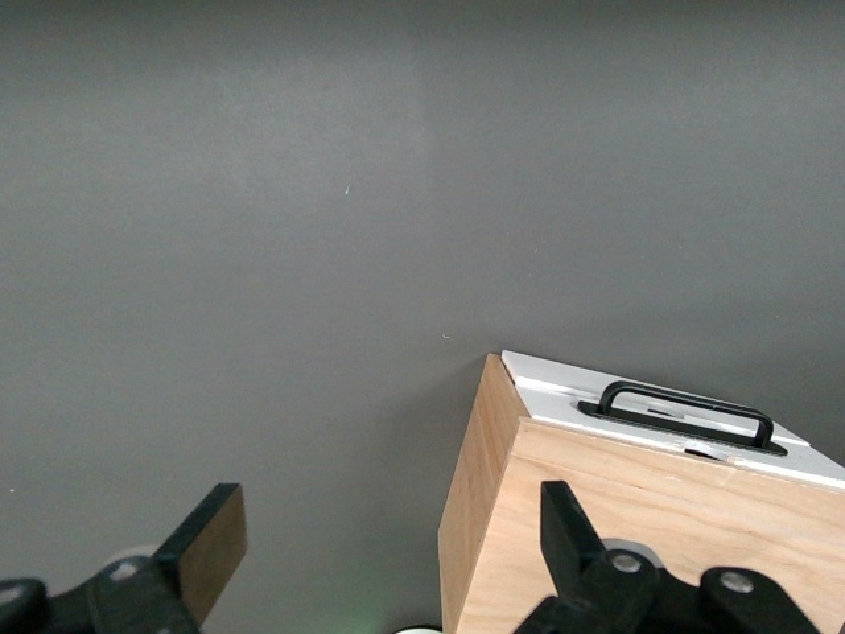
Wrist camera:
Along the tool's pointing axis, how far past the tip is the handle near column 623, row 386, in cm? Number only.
30.1
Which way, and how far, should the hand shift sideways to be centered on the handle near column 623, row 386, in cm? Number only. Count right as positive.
19.0
